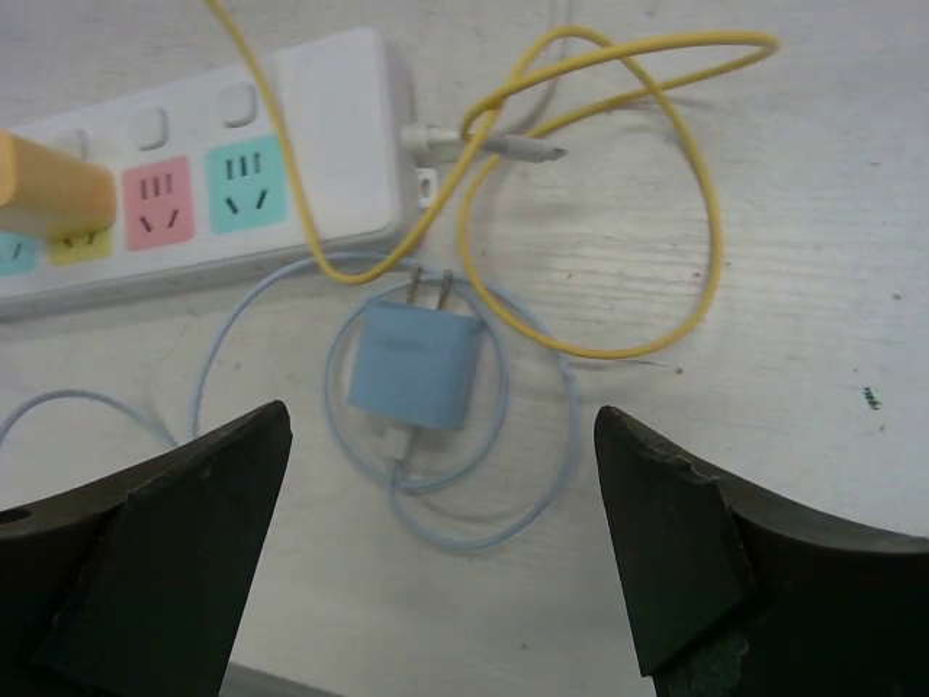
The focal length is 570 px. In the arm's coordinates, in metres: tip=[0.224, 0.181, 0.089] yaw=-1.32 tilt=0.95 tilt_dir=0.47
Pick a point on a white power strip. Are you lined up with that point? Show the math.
White power strip: at (189, 148)
Going straight down, the gripper lands at: (504, 405)
Error right in the image ≈ -0.120 m
Error up in the image ≈ 0.100 m
Image right, in the arm's axes = (cos(yaw), sin(yaw)) = (cos(-1.32), sin(-1.32)) = (0.248, -0.969)
Image up, in the arm's axes = (-sin(yaw), cos(yaw)) = (0.969, 0.248)
Move = error right · image right + error up · image up = -0.120 · (0.248, -0.969) + 0.100 · (0.969, 0.248) = (0.067, 0.141) m
Goal = tip + move = (0.224, 0.181) + (0.067, 0.141) = (0.291, 0.322) m
Length of the move = √(0.067² + 0.141²) = 0.156 m
Lined up (within 0.02 m)? 0.156 ≥ 0.02, so no
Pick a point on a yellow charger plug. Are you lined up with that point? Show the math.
Yellow charger plug: at (55, 196)
Going straight down, the gripper lands at: (504, 405)
Error right in the image ≈ -0.156 m
Error up in the image ≈ 0.076 m
Image right, in the arm's axes = (cos(yaw), sin(yaw)) = (cos(-1.32), sin(-1.32)) = (0.248, -0.969)
Image up, in the arm's axes = (-sin(yaw), cos(yaw)) = (0.969, 0.248)
Move = error right · image right + error up · image up = -0.156 · (0.248, -0.969) + 0.076 · (0.969, 0.248) = (0.035, 0.170) m
Goal = tip + move = (0.224, 0.181) + (0.035, 0.170) = (0.259, 0.351) m
Length of the move = √(0.035² + 0.170²) = 0.174 m
Lined up (within 0.02 m)? 0.174 ≥ 0.02, so no
